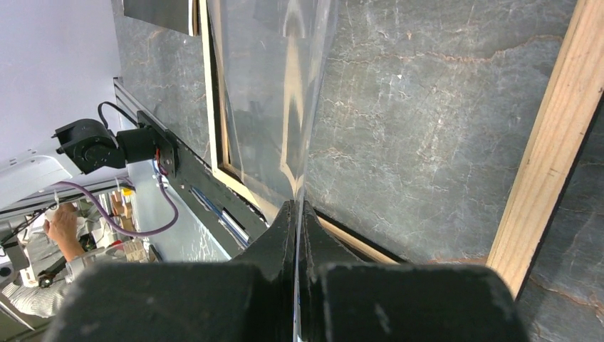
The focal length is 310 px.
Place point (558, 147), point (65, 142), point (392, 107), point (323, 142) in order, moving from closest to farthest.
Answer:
point (558, 147) < point (392, 107) < point (323, 142) < point (65, 142)

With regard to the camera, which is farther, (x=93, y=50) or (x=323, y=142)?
(x=93, y=50)

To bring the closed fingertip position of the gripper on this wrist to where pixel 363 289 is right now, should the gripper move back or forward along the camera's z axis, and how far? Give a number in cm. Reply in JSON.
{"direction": "back", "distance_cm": 11.7}

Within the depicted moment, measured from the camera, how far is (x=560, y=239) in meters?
0.152

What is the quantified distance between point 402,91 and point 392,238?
10.7cm

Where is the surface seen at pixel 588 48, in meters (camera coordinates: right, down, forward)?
(0.109, -0.047, 0.116)

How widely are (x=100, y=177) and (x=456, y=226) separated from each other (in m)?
0.937

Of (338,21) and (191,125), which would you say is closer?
(338,21)

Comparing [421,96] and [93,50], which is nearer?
[421,96]

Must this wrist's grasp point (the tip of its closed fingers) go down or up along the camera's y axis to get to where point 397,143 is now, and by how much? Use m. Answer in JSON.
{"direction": "up", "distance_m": 0.036}

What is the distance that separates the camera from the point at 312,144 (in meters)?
0.274

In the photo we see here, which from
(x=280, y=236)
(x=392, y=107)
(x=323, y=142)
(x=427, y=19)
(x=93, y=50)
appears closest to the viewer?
(x=280, y=236)

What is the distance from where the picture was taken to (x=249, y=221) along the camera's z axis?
397 millimetres

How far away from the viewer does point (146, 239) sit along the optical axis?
2.996ft

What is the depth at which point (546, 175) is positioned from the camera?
5.26 inches

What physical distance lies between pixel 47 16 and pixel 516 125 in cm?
86.7

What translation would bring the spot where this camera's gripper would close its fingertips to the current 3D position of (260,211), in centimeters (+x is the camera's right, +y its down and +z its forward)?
(-4.7, 3.2, 22.4)

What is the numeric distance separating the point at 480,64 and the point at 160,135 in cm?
53.1

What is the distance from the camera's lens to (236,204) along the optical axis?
41.5 centimetres

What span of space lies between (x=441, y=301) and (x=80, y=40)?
90.3 centimetres

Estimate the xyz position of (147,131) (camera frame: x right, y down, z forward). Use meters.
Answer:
(-0.289, -0.077, 0.581)

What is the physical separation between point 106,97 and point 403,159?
83.4cm

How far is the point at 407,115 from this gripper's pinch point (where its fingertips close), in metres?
0.101

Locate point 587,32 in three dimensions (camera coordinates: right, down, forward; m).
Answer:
(0.108, -0.053, 0.115)

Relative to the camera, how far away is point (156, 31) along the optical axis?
1.606ft

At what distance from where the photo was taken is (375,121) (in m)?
0.217

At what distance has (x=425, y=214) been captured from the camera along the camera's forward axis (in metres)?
0.205
